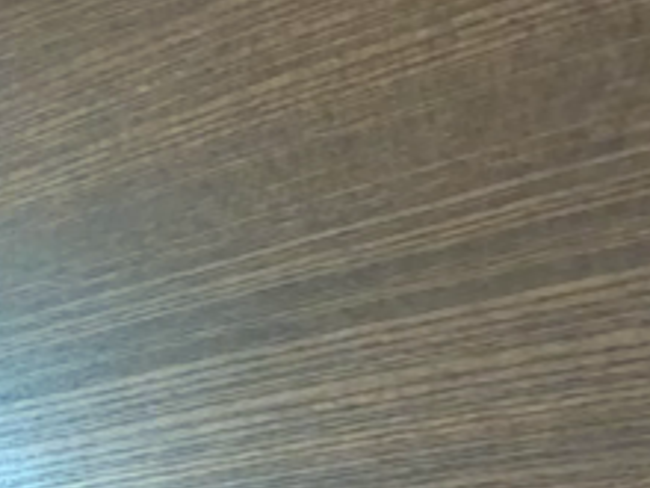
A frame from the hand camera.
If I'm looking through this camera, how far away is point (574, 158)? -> 23.4 centimetres
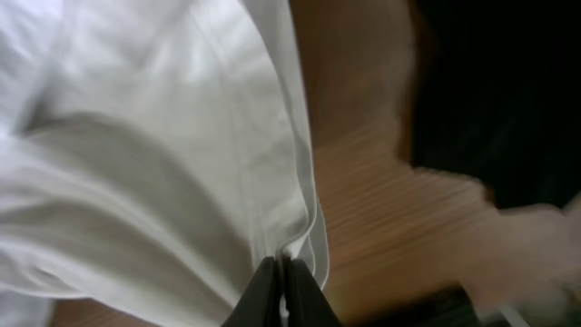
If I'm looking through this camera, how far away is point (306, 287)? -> 7.0 centimetres
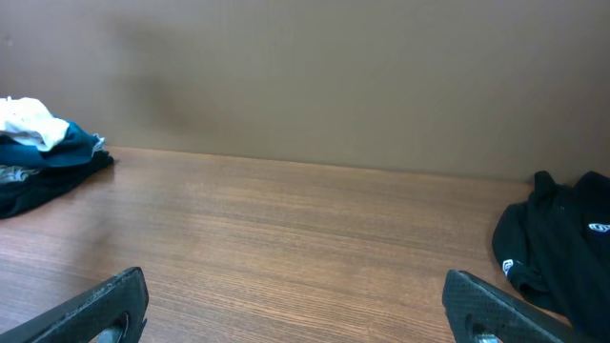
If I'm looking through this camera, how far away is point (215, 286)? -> 34.6 centimetres
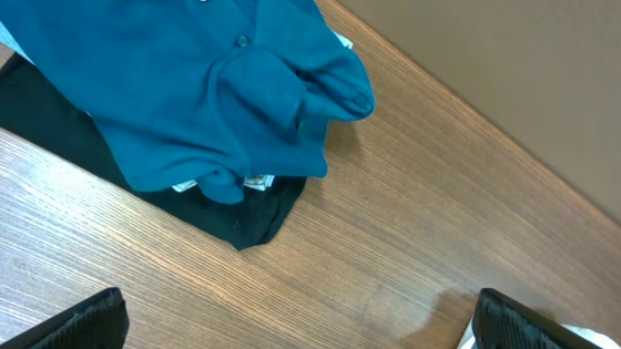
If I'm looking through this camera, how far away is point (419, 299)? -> 43.7 centimetres
